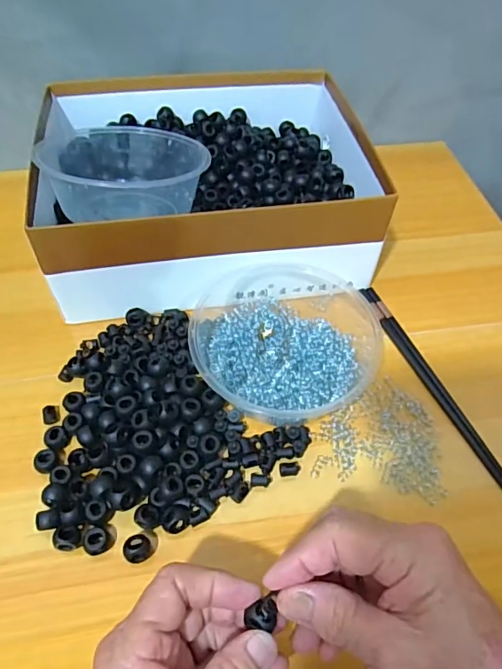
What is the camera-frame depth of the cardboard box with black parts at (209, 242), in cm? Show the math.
Edges: (24, 225), (397, 193)
Physical size parallel to the image plane ≈ 37.1 cm
Apparent size = √((397 - 24)² + (225 - 193)²) = 374 px
Focal length ≈ 500 px
Distance from the camera = focal length × physical size / apparent size = 500 × 37.1 / 374 = 49.6 cm
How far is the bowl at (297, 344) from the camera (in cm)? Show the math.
Edges: (188, 344), (383, 344)
Physical size parallel to the image plane ≈ 16.2 cm
Apparent size = 383 - 188 = 195 px
Distance from the camera = focal length × physical size / apparent size = 500 × 16.2 / 195 = 41.5 cm
